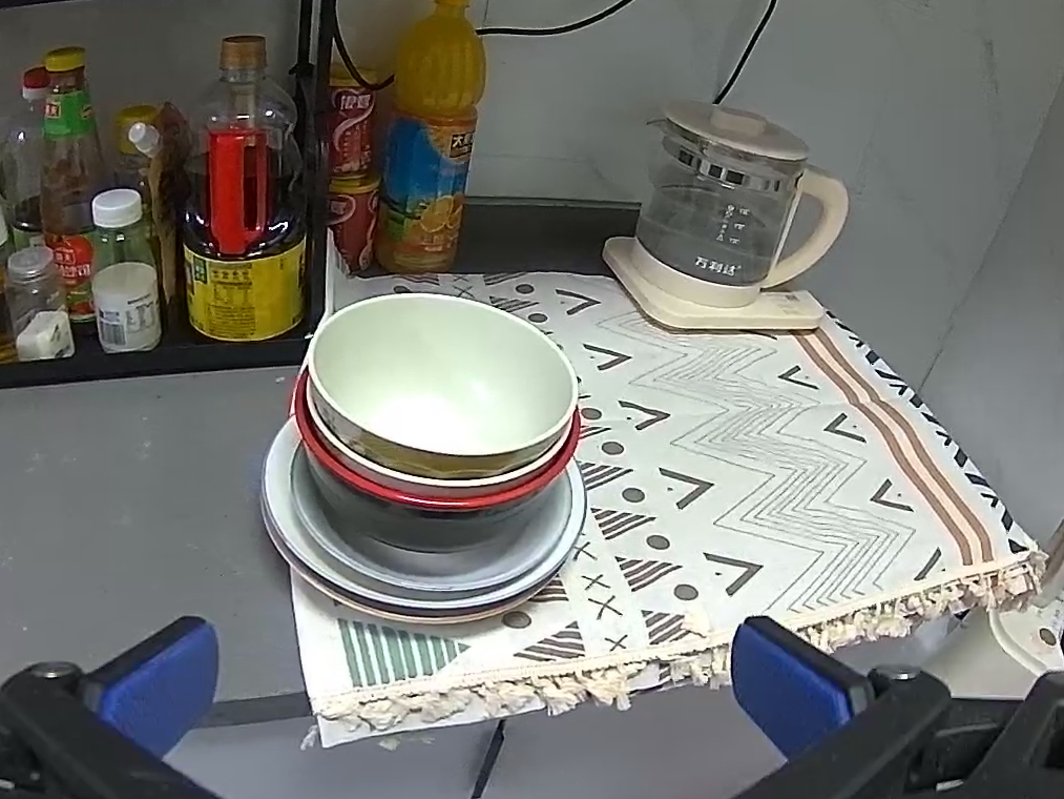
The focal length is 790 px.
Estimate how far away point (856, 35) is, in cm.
80.9
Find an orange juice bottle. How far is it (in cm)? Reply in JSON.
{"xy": [441, 55], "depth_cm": 63.4}
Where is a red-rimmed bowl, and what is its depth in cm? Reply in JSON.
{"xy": [313, 439], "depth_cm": 42.4}
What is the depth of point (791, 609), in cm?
52.2
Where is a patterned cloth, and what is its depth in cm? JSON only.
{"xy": [756, 472], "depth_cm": 62.3}
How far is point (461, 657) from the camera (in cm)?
45.0
